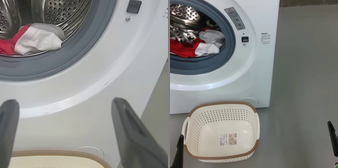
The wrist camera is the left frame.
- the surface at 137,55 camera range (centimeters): 45.8
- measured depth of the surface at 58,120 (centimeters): 51.0
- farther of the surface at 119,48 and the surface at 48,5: surface at 48,5
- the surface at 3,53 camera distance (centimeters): 49.7
